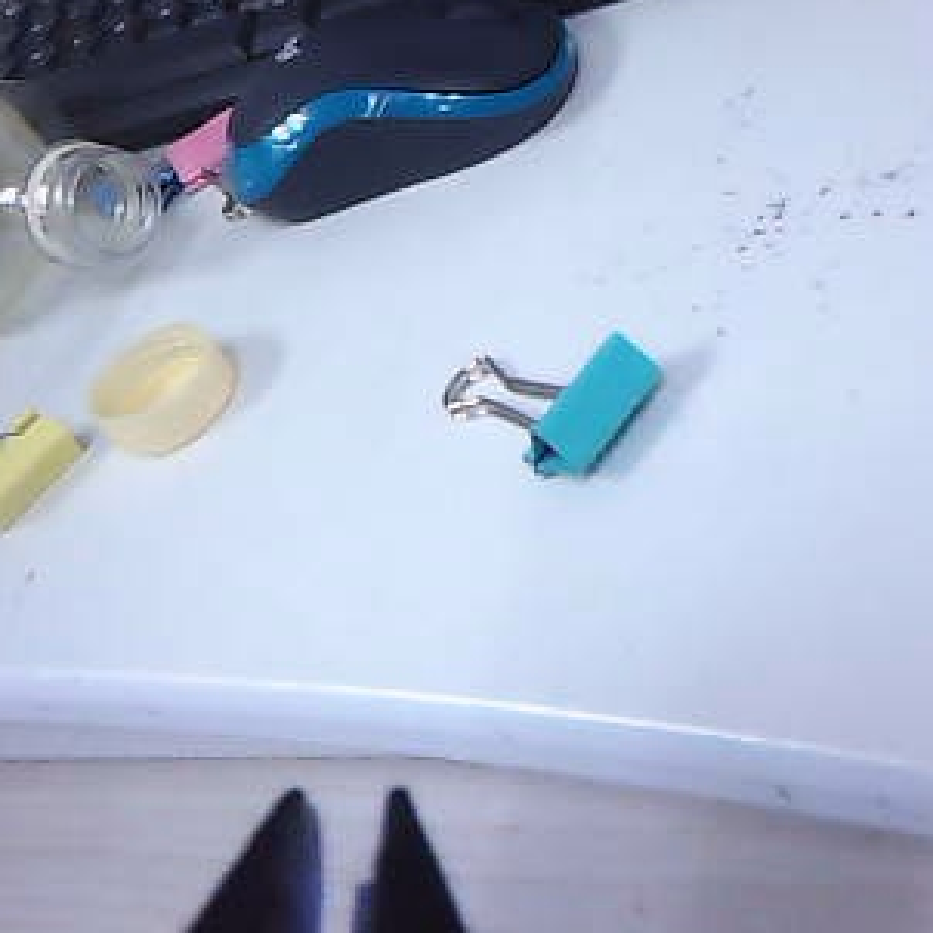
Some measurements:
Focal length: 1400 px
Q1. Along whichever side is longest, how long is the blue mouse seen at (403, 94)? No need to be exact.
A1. 91 mm

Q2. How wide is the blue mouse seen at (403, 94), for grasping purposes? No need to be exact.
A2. 46 mm

